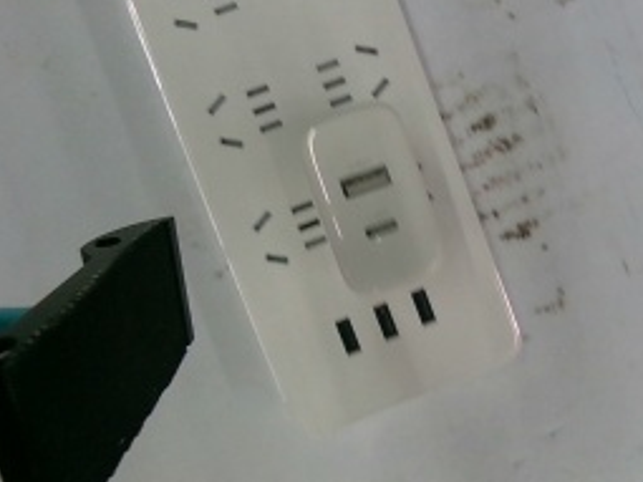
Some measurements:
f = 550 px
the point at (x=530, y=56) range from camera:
21.0 cm
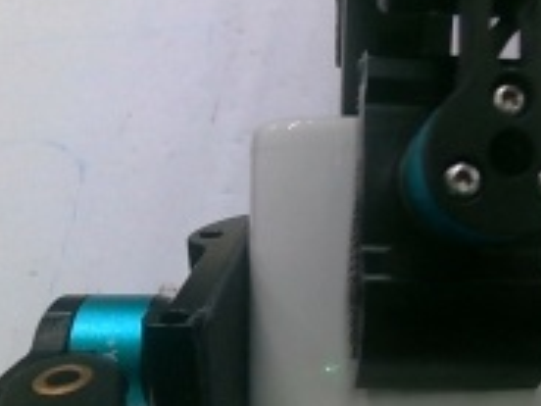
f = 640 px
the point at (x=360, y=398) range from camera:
8.0 cm
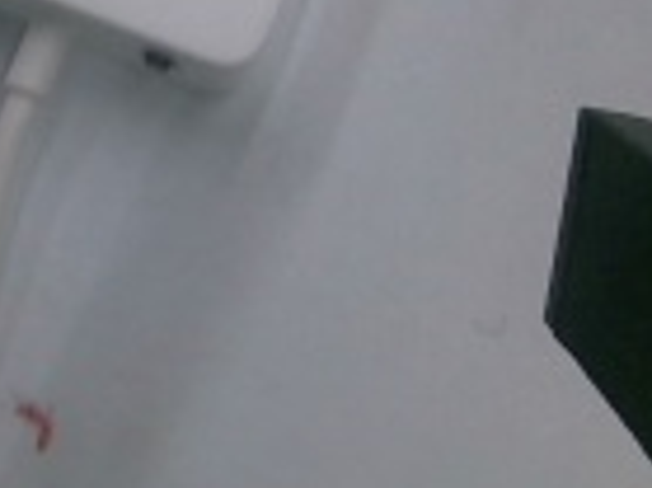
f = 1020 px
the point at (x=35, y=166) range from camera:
22.1 cm
